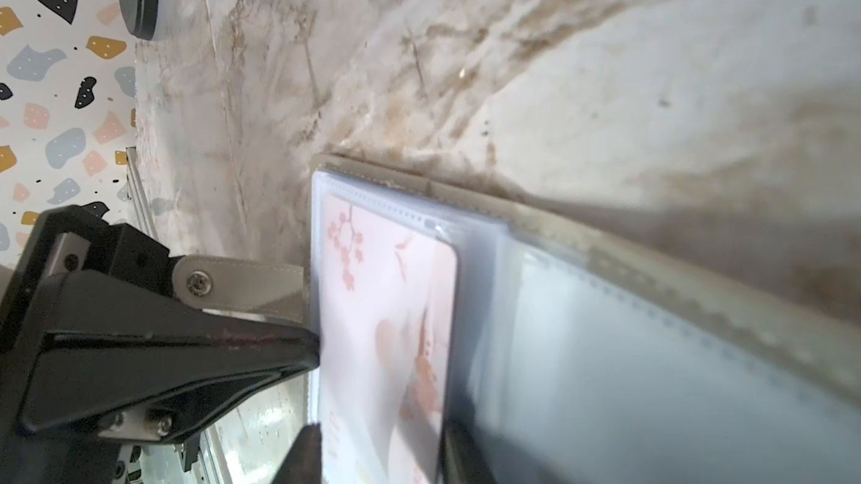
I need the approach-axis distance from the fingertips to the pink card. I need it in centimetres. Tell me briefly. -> 2.7 centimetres from the fingertips.
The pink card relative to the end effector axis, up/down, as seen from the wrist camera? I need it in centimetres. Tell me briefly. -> Target offset 2.7 centimetres up.
